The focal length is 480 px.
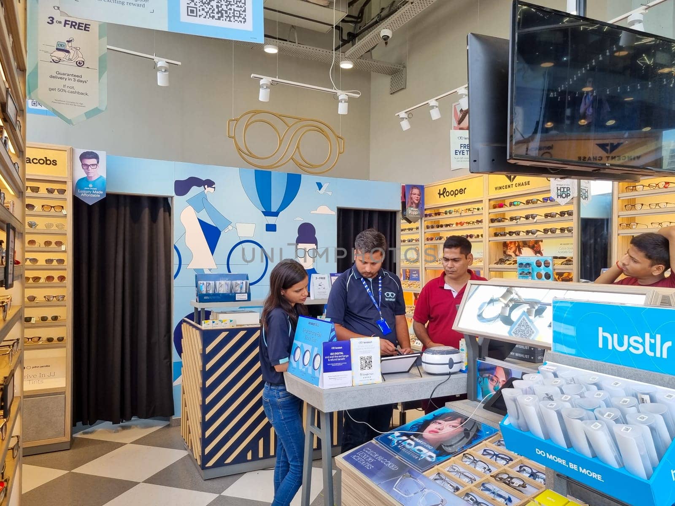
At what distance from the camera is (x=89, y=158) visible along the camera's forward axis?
14.8ft

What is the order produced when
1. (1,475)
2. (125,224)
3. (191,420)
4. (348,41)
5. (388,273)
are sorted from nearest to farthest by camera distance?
(1,475) < (388,273) < (191,420) < (125,224) < (348,41)

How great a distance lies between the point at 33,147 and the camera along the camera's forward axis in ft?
14.2

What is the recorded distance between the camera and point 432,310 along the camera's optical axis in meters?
3.34

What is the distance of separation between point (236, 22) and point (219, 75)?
19.7 feet

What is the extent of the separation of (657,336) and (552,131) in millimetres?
790

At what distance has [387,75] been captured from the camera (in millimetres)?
8586

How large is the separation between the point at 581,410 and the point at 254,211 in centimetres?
476

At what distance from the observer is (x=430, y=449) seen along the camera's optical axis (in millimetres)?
1688

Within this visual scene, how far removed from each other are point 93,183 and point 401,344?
3.30 m

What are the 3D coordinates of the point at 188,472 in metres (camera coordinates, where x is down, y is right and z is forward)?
(1.71, -1.16, 3.72)

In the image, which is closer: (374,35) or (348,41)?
(374,35)

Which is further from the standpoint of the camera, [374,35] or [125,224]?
[374,35]

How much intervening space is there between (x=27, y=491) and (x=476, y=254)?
5.29 metres

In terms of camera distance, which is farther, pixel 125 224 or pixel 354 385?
pixel 125 224

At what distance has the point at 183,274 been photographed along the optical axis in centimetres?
504

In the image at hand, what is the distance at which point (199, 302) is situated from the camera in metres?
4.25

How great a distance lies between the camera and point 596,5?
201 inches

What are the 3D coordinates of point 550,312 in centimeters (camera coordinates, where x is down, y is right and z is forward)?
(22, 79, 177)

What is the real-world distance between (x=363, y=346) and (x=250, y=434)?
2.14 m

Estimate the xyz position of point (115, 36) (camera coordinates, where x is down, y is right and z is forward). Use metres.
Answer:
(-3.01, -3.08, 6.63)

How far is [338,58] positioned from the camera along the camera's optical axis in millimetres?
8305

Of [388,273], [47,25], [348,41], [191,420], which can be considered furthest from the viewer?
[348,41]
